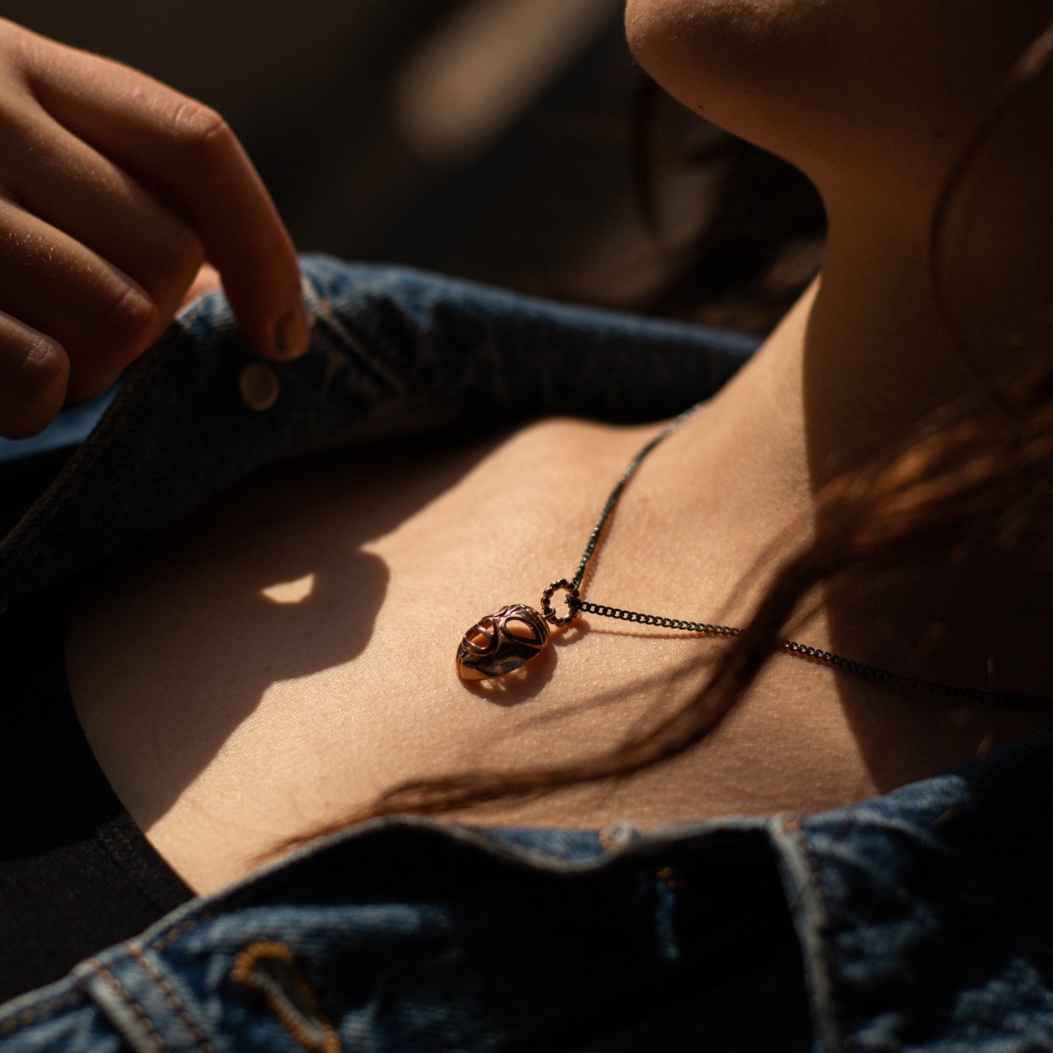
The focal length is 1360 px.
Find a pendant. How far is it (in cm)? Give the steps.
Position in the image: (511, 636)
Endpoints: (457, 672), (577, 591)
Size in the image = √((577 - 457)² + (672 - 591)²) = 145 px
Physical size ≈ 2.5 cm
Depth = focal length · physical size / size in the image = 1360 · 2.5 / 145 = 23.4 cm
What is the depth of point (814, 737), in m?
0.230
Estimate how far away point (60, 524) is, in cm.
25.1
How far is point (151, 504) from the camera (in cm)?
26.4
